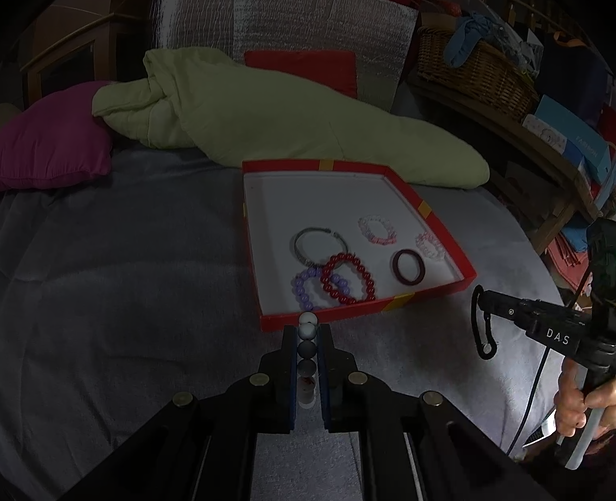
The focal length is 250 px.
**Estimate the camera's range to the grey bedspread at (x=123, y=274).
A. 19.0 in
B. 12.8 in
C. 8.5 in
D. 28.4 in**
C.

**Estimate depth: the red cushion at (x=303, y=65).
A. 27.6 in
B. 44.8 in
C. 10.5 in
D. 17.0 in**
A.

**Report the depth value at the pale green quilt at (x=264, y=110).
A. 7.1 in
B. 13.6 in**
B.

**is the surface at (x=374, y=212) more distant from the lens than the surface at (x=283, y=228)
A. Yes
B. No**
A.

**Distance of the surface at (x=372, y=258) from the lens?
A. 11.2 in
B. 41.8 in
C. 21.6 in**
A.

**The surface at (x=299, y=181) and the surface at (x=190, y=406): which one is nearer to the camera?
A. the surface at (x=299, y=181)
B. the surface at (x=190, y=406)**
B.

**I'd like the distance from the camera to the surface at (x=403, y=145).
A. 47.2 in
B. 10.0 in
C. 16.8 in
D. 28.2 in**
C.

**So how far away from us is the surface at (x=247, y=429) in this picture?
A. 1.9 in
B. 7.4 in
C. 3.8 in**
A.

